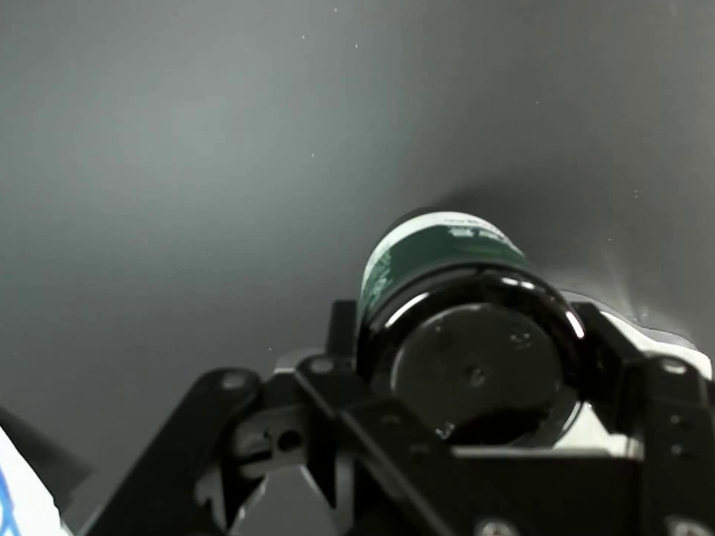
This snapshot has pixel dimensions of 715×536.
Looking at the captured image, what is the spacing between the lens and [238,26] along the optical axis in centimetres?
28.6

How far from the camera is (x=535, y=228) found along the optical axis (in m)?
0.30

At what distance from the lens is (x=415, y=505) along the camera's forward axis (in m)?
0.07

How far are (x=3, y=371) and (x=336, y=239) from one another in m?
0.25

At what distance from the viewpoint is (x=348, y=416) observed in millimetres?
96

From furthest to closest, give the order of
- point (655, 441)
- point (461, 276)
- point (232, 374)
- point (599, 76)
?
point (599, 76)
point (461, 276)
point (232, 374)
point (655, 441)

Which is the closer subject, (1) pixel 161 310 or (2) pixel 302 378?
(2) pixel 302 378

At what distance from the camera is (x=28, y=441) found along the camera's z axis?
387mm

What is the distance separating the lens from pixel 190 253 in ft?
1.08

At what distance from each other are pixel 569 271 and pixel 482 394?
18.6 centimetres

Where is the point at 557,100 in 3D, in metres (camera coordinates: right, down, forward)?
(0.104, -0.087, 0.283)

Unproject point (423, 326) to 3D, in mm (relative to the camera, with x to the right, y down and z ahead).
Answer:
(17, 15, 144)

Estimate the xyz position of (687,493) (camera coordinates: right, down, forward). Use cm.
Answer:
(4.6, 3.1, 7.5)

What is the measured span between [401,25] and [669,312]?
219 mm

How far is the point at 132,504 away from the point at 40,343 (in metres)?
0.33

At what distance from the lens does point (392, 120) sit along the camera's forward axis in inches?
11.59

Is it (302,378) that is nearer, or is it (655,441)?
(655,441)

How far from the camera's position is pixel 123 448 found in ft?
1.25

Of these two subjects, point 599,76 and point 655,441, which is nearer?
point 655,441

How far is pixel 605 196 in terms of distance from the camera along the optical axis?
29.4 cm

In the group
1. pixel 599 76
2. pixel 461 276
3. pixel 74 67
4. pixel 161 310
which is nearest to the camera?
pixel 461 276

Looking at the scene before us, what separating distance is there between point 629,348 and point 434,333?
4.7 centimetres

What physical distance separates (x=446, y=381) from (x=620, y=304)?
0.685 ft
